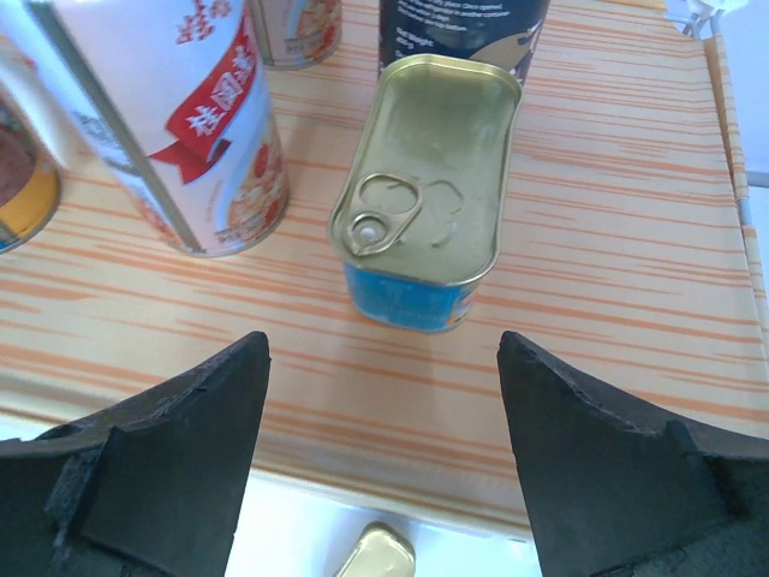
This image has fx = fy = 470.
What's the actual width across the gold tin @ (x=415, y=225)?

~2.1 in

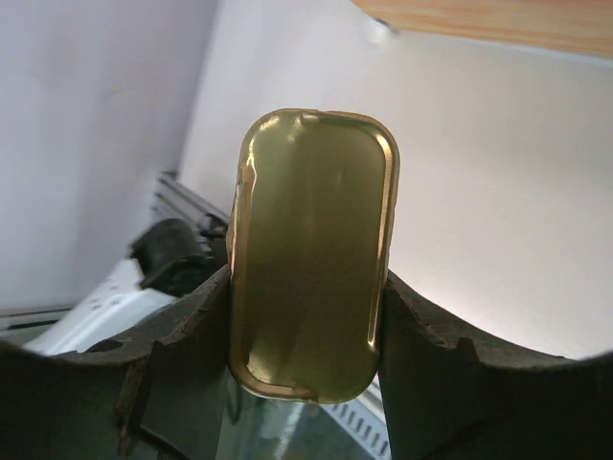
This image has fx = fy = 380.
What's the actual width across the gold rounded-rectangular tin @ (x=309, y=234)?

~2.0 in

